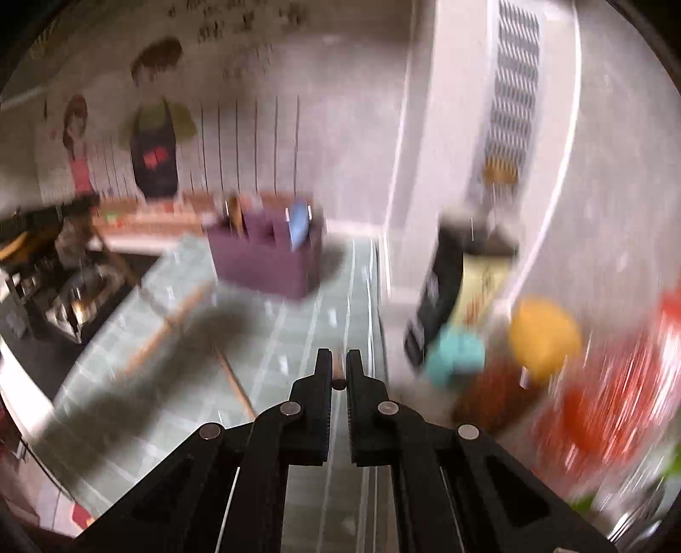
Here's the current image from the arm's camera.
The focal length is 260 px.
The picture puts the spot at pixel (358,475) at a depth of 214 mm.
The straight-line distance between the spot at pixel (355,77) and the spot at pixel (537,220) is 366 mm.
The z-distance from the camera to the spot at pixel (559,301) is 250 mm.
